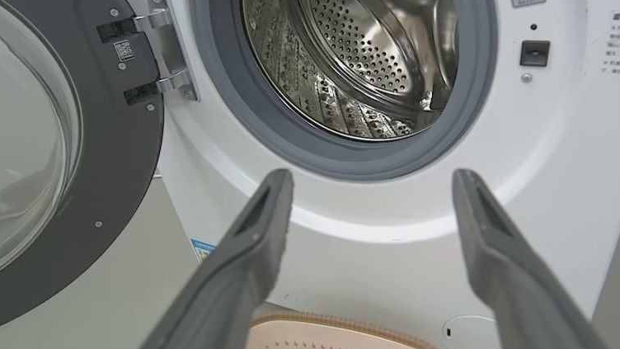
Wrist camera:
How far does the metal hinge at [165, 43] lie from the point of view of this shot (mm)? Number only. 510
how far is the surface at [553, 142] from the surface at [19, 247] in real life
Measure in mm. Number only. 545
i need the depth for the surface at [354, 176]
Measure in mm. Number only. 501
